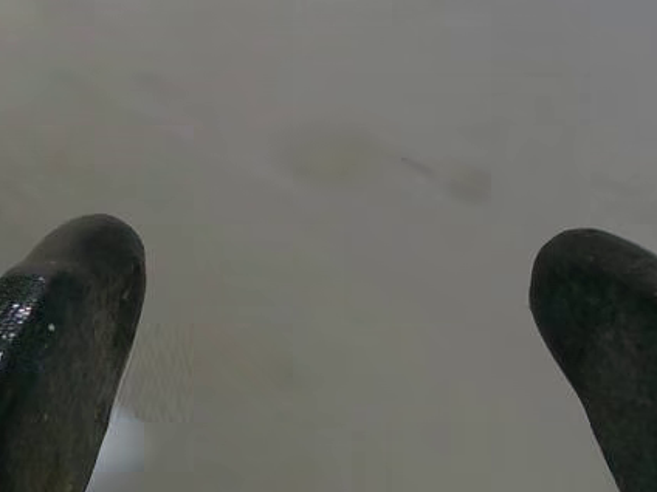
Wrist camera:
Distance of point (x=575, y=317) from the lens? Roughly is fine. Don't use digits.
Nine centimetres
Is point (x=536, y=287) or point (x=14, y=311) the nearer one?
Point (x=14, y=311)
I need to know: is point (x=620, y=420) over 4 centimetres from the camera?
Yes
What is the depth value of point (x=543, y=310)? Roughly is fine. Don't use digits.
Ten centimetres
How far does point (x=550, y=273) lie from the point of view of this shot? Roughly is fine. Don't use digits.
Ten centimetres
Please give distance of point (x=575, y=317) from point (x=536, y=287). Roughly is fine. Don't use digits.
One centimetre
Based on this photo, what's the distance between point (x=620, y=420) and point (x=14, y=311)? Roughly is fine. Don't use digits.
Seven centimetres
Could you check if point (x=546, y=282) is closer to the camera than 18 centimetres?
Yes
